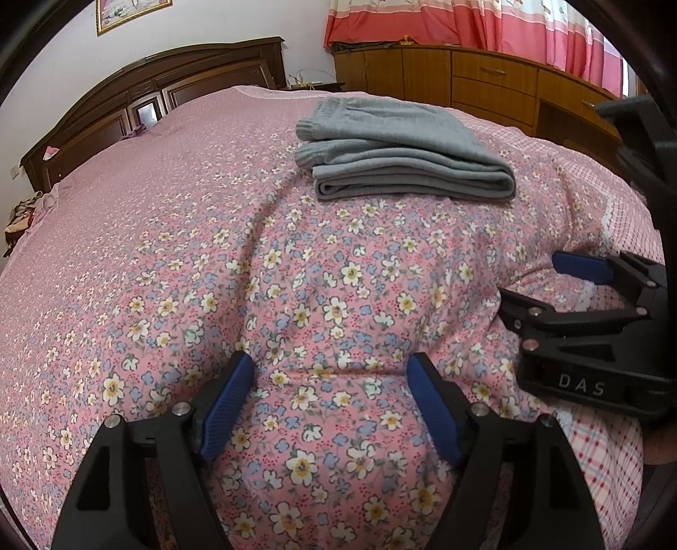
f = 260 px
Between the surface at <486, 461> and the surface at <407, 479>, what's closest to the camera?
(A) the surface at <486, 461>
(B) the surface at <407, 479>
Answer:
A
For this image, determine the depth of the surface at <303, 486>.
(A) 80 millimetres
(B) 160 millimetres
Answer:
A
The surface at <319, 482>: more than 60 millimetres from the lens or not?
(A) No
(B) Yes
Answer:
B
